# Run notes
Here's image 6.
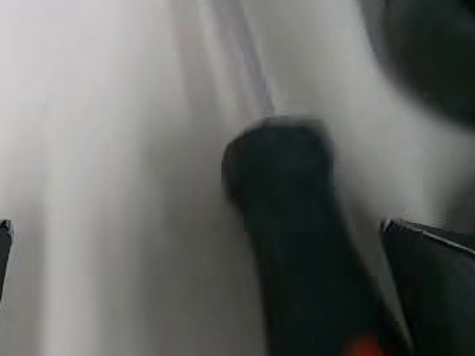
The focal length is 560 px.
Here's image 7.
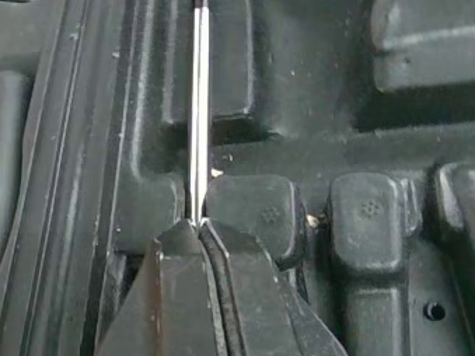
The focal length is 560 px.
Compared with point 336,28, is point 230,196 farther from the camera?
no
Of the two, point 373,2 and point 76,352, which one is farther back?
point 373,2
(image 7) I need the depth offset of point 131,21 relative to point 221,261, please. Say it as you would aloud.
two inches
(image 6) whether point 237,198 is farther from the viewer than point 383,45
no
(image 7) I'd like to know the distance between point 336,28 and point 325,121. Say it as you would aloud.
one inch
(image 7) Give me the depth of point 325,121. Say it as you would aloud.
five inches
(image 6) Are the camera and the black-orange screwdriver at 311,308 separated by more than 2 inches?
yes
